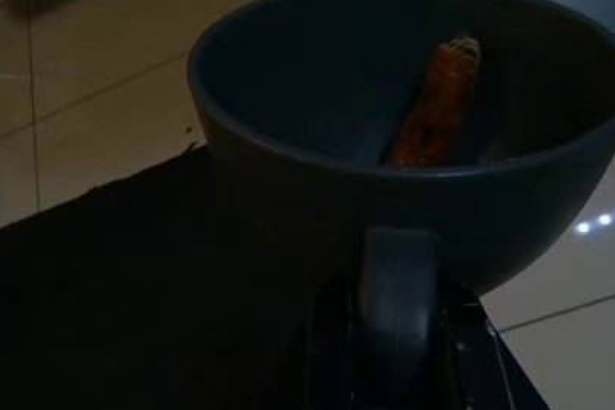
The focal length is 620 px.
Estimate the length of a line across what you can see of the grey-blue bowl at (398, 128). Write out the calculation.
True size ≈ 7.5 cm
Edge pixels: (197, 104), (613, 154)
Size in the image = √((613 − 197)² + (154 − 104)²) = 419 px
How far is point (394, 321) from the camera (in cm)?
8.7
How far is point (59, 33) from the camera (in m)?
1.002
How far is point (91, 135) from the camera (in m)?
0.910
